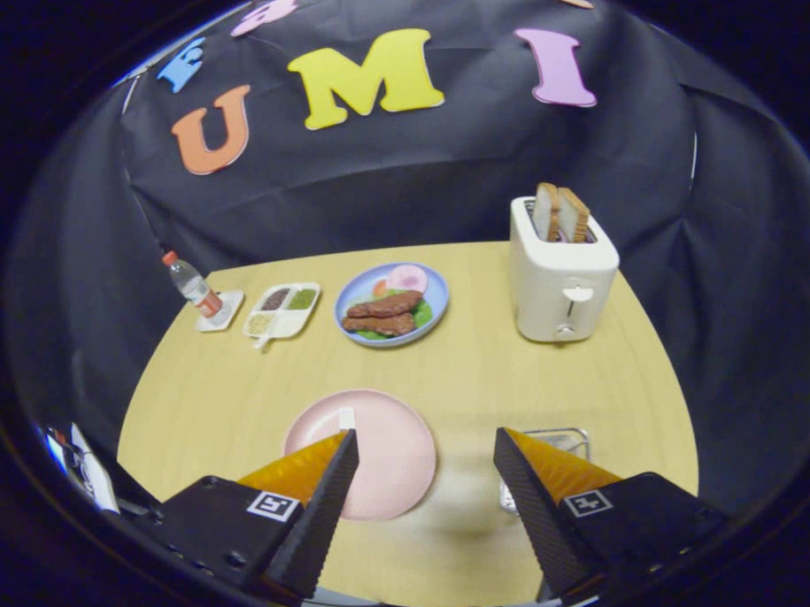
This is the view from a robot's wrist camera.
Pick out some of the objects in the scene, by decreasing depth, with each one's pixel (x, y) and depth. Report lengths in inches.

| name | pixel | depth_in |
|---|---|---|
| white coaster | [232, 301] | 22.3 |
| blue plate | [359, 288] | 21.2 |
| white divided dish | [282, 322] | 19.4 |
| grilled meat | [391, 305] | 18.1 |
| grilled meat | [400, 324] | 17.2 |
| bread slice | [546, 210] | 14.0 |
| bread slice | [574, 215] | 13.4 |
| white toaster | [559, 291] | 12.7 |
| pink plate | [396, 469] | 11.6 |

